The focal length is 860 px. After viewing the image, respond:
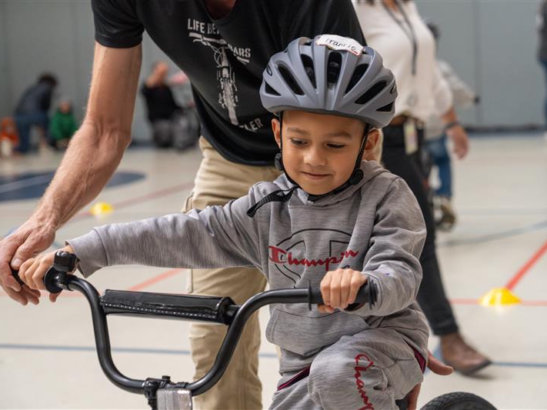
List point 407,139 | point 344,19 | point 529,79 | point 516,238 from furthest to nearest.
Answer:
point 529,79 > point 516,238 > point 407,139 > point 344,19

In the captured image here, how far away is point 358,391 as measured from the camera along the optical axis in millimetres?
1815

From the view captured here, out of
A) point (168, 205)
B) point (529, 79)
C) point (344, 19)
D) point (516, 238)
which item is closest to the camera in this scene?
point (344, 19)

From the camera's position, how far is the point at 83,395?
378cm

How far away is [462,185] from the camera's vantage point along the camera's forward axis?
9.31 m

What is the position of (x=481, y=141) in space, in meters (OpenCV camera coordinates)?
(3.46, -1.06, 14.23)

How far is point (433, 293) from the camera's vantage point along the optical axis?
149 inches

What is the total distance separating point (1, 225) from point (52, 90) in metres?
9.96

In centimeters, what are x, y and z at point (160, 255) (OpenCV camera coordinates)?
(-27, 12, 206)

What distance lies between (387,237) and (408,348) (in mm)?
285

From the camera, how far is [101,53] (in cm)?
262

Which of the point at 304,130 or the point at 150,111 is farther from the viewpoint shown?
the point at 150,111

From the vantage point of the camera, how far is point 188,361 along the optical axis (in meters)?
4.11

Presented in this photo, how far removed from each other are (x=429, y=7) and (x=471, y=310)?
1176 centimetres

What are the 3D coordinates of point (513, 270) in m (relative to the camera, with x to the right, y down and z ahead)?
(1.54, 0.42, 5.51)

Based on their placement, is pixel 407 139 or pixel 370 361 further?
pixel 407 139

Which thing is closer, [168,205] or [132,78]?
[132,78]

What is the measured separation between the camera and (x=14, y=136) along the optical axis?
16858 mm

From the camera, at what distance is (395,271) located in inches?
70.1

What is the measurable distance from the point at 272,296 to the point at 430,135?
17.5ft

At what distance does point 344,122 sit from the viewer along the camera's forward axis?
199 cm

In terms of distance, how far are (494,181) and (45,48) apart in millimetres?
12371

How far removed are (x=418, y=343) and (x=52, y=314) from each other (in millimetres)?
3485
